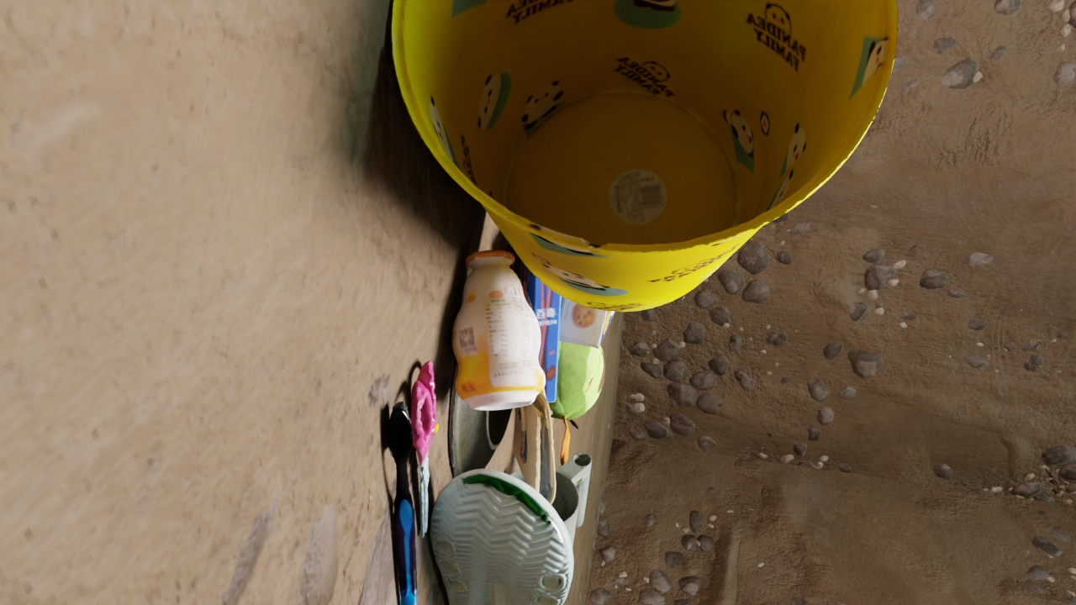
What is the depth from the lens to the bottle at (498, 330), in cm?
53.9
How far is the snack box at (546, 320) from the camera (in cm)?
69.4
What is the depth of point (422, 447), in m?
0.476
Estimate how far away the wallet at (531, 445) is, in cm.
63.5
